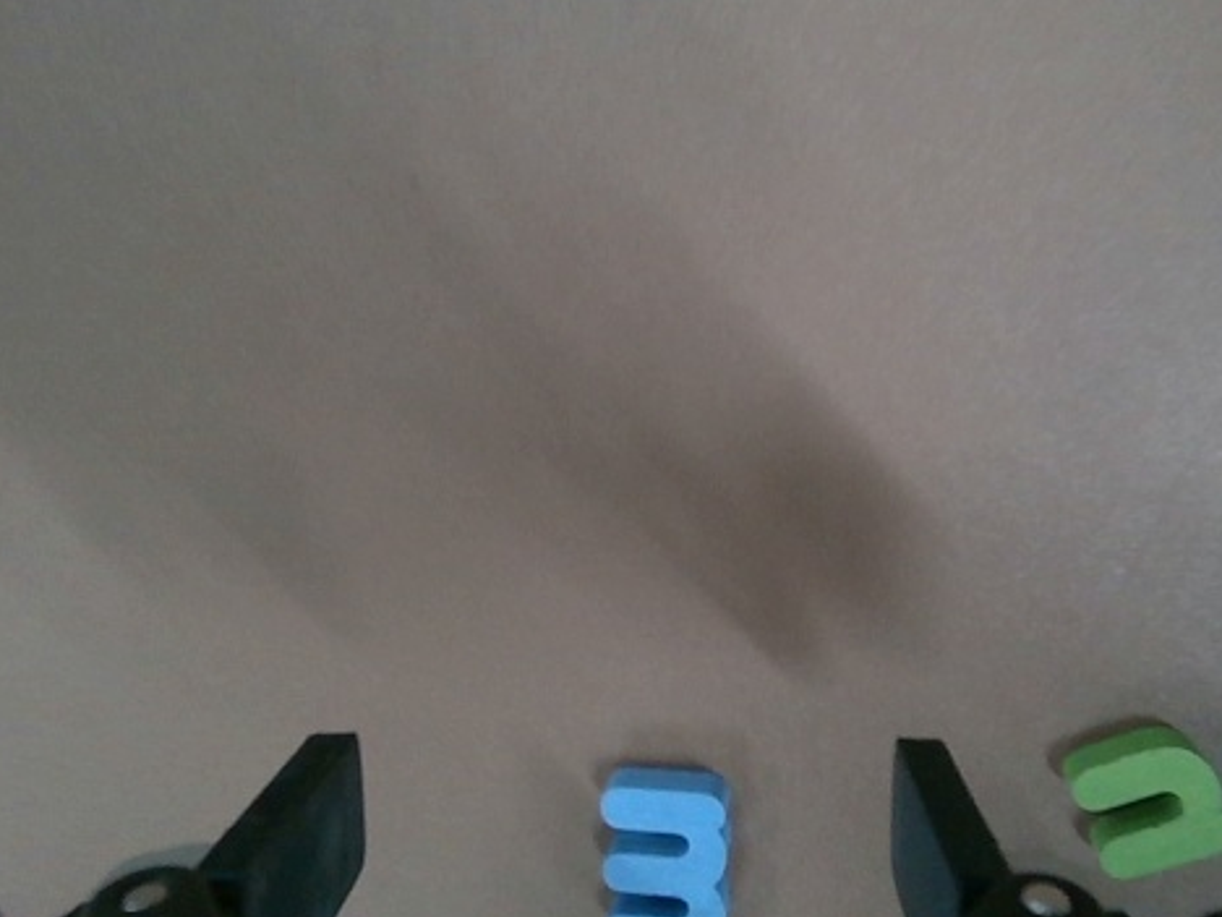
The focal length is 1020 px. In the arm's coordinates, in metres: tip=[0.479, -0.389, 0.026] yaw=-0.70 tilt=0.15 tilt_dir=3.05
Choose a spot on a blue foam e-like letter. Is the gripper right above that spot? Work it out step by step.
Blue foam e-like letter: pixel (669, 858)
Where the gripper would land: (656, 715)
Offset right in the image: about 0.004 m
Offset up in the image: about -0.025 m
Image right, in the arm's axes = (cos(yaw), sin(yaw)) = (cos(-0.70), sin(-0.70)) = (0.765, -0.644)
Image up, in the arm's axes = (-sin(yaw), cos(yaw)) = (0.644, 0.765)
Move = offset right * image right + offset up * image up = 0.004 * (0.765, -0.644) + (-0.025) * (0.644, 0.765) = (-0.013, -0.022) m
Goal = tip + move = (0.479, -0.389) + (-0.013, -0.022) = (0.466, -0.411) m
Distance to move = sqrt((-0.013)^2 + (-0.022)^2) = 0.026 m
Lined up (within 0.02 m)? 0.026 >= 0.02, so no
